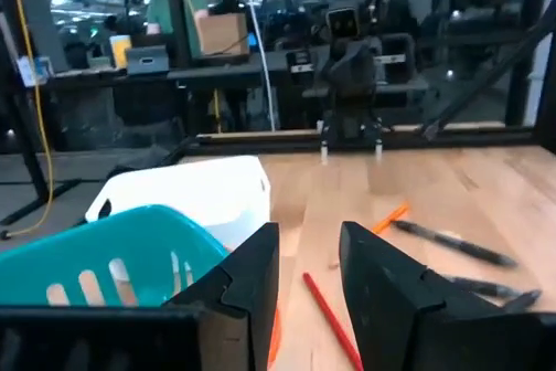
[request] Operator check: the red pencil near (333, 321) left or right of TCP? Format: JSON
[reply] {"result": "right"}
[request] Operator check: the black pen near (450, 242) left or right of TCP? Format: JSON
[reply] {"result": "right"}
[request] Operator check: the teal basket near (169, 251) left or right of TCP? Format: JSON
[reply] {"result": "left"}
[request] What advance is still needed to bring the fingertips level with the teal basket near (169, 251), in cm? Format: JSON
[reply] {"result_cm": 19.0}
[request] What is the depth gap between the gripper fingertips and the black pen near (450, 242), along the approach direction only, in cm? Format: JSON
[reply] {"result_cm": 25.5}
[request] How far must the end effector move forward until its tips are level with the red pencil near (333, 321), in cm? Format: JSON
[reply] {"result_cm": 15.1}
